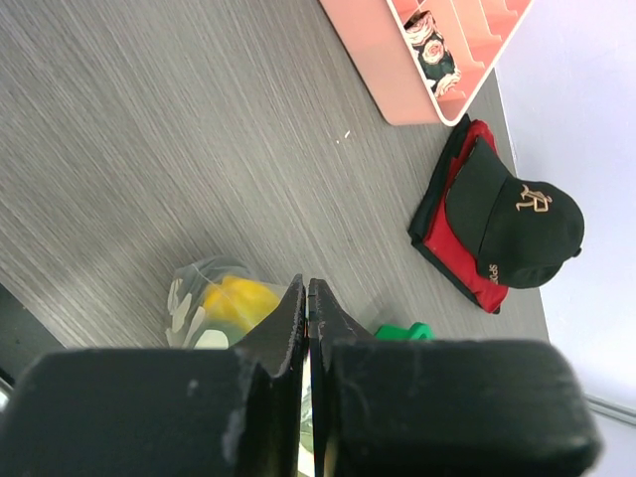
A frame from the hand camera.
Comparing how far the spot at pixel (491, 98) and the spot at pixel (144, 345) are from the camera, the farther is the spot at pixel (491, 98).
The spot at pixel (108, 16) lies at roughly 27.7 cm from the camera.
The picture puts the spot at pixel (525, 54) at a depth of 60.5 cm.
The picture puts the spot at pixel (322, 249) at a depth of 42.8 cm.
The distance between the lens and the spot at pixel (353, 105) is 44.0 cm.
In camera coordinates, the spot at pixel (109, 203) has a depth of 28.8 cm.
